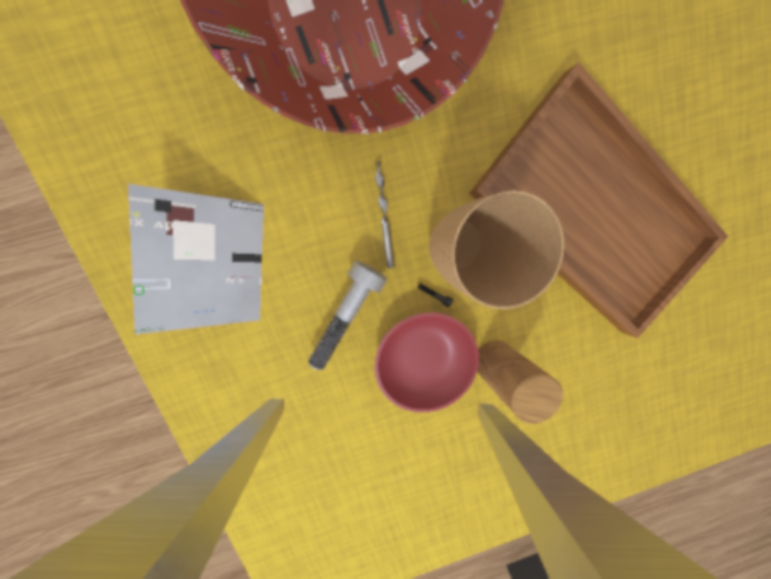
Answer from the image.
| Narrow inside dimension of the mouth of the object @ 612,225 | 11 cm |
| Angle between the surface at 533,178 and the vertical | 90 degrees |
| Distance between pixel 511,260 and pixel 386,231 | 10 cm |
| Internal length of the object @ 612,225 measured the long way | 20 cm |
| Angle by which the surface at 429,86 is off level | 46 degrees |
